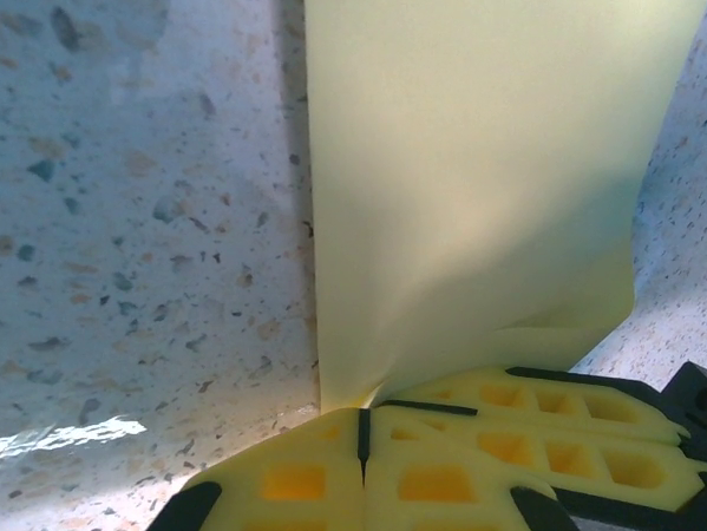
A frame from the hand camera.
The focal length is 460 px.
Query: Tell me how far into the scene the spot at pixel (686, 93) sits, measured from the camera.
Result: About 10.9 cm.
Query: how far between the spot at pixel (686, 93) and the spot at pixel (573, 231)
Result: About 4.3 cm.
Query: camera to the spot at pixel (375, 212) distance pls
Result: About 7.8 cm.
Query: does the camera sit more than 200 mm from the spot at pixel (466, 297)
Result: No.
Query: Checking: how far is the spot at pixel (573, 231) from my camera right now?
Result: About 11.2 cm.
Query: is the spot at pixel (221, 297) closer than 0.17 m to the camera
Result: Yes.
